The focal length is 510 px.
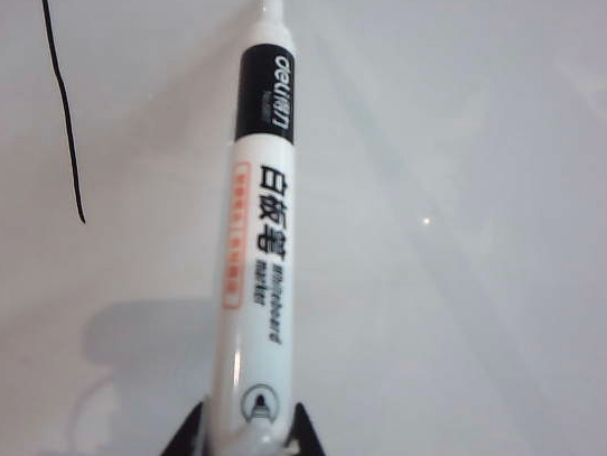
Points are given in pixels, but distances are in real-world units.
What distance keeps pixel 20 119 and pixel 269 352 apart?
16.7 centimetres

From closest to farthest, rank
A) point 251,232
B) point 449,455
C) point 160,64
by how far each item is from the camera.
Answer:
point 251,232 → point 160,64 → point 449,455

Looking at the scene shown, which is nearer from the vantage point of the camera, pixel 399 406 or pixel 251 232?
pixel 251 232

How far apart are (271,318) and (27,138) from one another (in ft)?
0.533

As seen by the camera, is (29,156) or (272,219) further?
(29,156)

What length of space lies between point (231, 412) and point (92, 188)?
0.154 metres

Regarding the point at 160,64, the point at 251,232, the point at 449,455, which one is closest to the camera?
the point at 251,232

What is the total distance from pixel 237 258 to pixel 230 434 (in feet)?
0.109

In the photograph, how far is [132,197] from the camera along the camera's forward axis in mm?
212

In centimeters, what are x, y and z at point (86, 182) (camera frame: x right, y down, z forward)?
(-9.1, -1.9, 21.3)

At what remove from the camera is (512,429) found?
0.234 metres

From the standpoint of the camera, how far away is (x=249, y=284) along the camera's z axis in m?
0.102

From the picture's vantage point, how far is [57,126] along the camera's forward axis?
7.98 inches

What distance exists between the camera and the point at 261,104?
4.81 inches

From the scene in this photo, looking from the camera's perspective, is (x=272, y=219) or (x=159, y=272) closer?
(x=272, y=219)

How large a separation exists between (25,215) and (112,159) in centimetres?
5.9

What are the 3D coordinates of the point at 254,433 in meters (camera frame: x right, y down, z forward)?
(-0.008, 0.035, 0.089)

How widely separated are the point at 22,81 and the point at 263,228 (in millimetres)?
144

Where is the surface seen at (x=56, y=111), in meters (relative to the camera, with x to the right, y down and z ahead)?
(-0.097, -0.046, 0.200)

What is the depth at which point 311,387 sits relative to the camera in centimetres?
24.5

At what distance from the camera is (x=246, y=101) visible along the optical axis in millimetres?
123

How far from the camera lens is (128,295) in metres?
0.242

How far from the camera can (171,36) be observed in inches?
6.88
